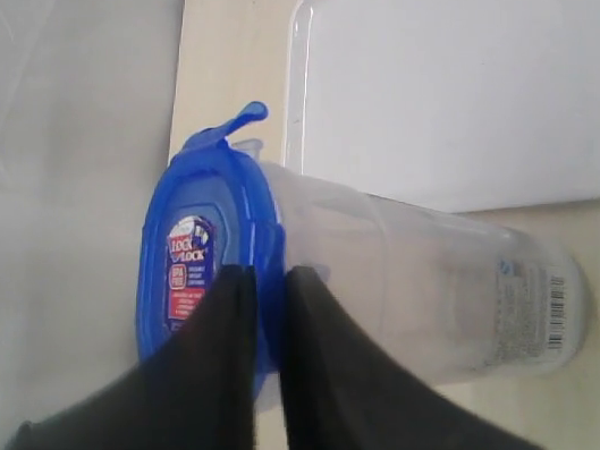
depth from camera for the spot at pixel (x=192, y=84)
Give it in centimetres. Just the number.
62.1
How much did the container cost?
The photo doesn't show what the container cost, so I can't tell.
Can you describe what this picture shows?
A clear plastic container with a blue lid lies on its side on a pale, light wood-coloured surface. A flat white object is behind it, a plain greyish area is on the left, and dark, blurry gripper fingers reach in from the bottom.
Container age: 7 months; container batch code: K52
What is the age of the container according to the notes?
The notes give the container's age as 7 months.
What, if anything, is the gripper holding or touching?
The gripper's dark fingers are in front of the clear container with the blue lid, but I can't tell for sure whether they are touching it.
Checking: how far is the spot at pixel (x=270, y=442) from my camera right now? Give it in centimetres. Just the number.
42.3
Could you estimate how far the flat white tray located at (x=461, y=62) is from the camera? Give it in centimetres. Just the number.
31.5
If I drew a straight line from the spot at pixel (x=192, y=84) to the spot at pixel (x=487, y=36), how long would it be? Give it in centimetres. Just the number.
39.4
